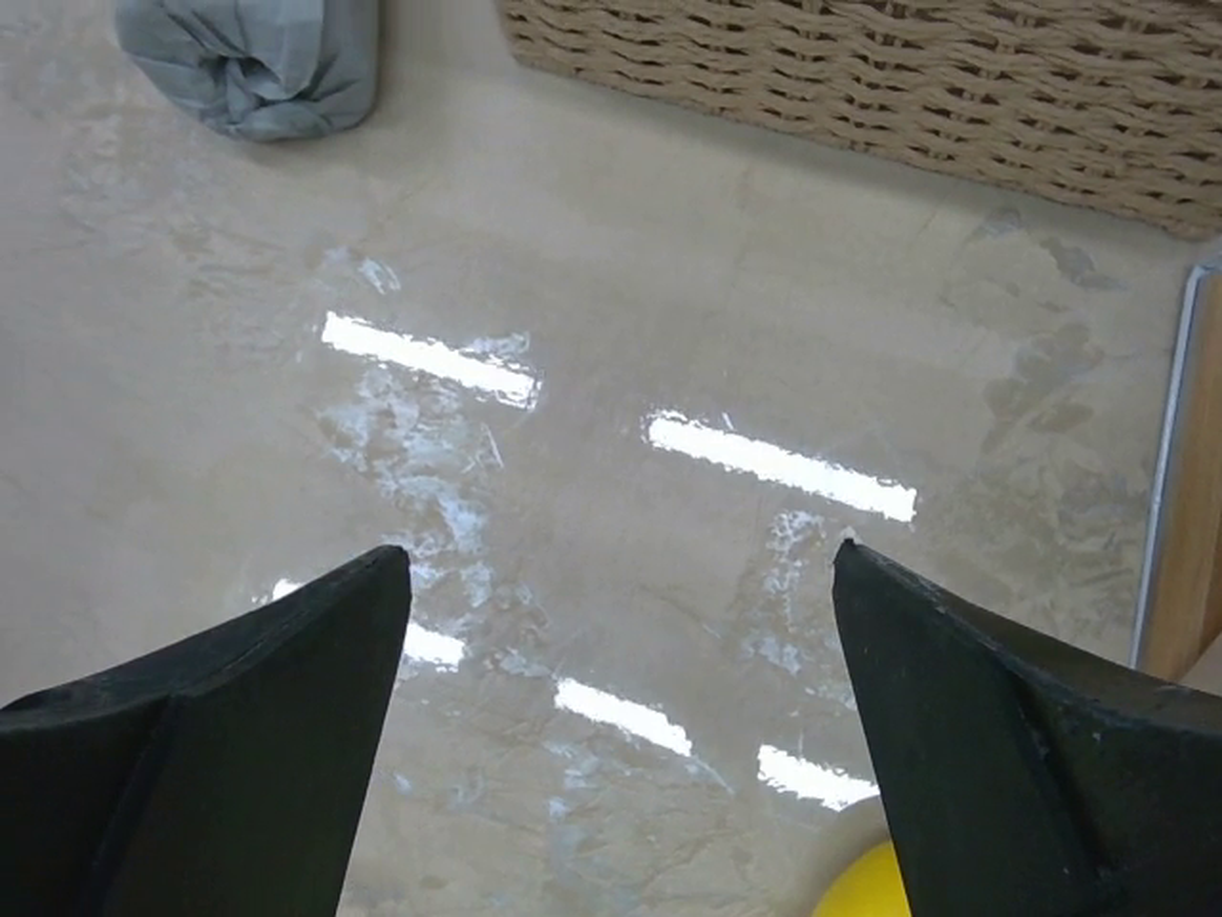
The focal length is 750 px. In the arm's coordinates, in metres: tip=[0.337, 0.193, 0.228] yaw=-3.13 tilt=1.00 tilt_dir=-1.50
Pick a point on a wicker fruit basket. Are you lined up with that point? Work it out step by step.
Wicker fruit basket: pixel (1083, 104)
Where the gripper would land, going straight down: (668, 562)
Offset right in the image ≈ 0.162 m
Offset up in the image ≈ 0.172 m
Image right, in the arm's axes = (cos(yaw), sin(yaw)) = (cos(-3.13), sin(-3.13)) = (-1.000, -0.012)
Image up, in the arm's axes = (-sin(yaw), cos(yaw)) = (0.012, -1.000)
Move = offset right · image right + offset up · image up = 0.162 · (-1.000, -0.012) + 0.172 · (0.012, -1.000) = (-0.160, -0.174) m
New position = tip + move = (0.337, 0.193) + (-0.160, -0.174) = (0.177, 0.019) m
Distance to move = √((-0.160)² + (-0.174)²) = 0.236 m
Lined up (within 0.02 m)? 0.236 ≥ 0.02, so no
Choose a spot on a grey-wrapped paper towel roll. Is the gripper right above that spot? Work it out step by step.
Grey-wrapped paper towel roll: pixel (260, 67)
Where the gripper would land, going straight down: (668, 562)
Offset right in the image ≈ -0.176 m
Offset up in the image ≈ 0.218 m
Image right, in the arm's axes = (cos(yaw), sin(yaw)) = (cos(-3.13), sin(-3.13)) = (-1.000, -0.012)
Image up, in the arm's axes = (-sin(yaw), cos(yaw)) = (0.012, -1.000)
Move = offset right · image right + offset up · image up = -0.176 · (-1.000, -0.012) + 0.218 · (0.012, -1.000) = (0.179, -0.216) m
New position = tip + move = (0.337, 0.193) + (0.179, -0.216) = (0.516, -0.023) m
Distance to move = √(0.179² + (-0.216)²) = 0.281 m
Lined up (within 0.02 m)? 0.281 ≥ 0.02, so no
